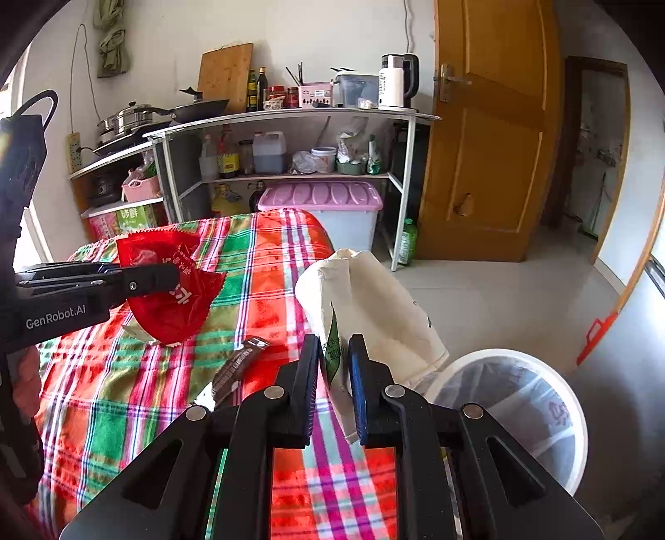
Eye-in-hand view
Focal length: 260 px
The photo places the point at (389, 245) at a depth of 126.1 centimetres.
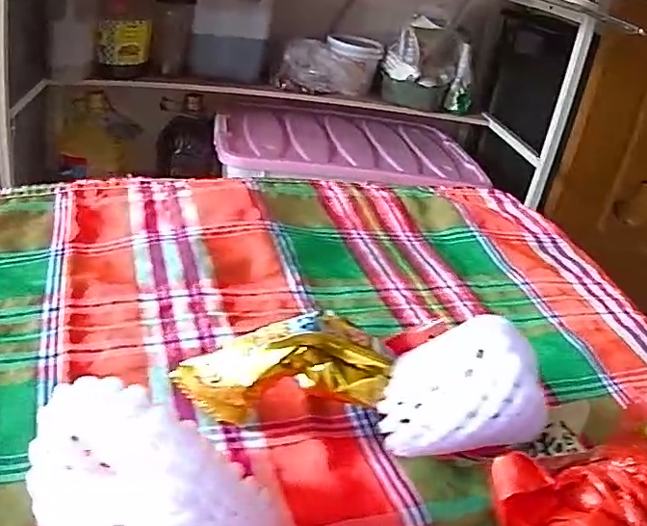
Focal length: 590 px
The photo places the point at (599, 330) at a depth of 35.9 centimetres.
